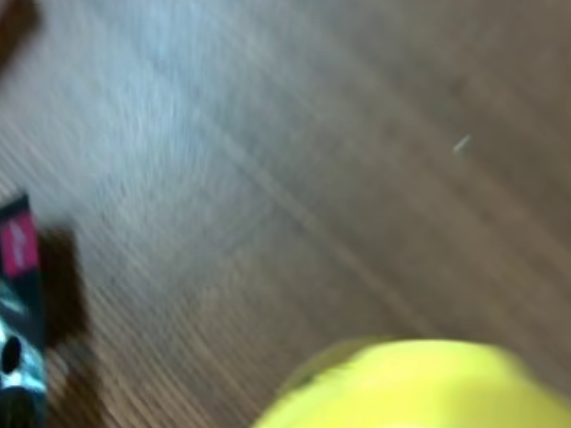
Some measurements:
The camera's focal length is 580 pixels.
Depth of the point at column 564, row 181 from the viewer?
0.15 meters
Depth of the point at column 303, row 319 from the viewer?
0.15 meters
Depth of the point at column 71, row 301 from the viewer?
0.16 meters
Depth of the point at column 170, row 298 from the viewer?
0.16 meters
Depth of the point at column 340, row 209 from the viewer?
0.16 meters
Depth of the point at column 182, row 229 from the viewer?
0.16 meters
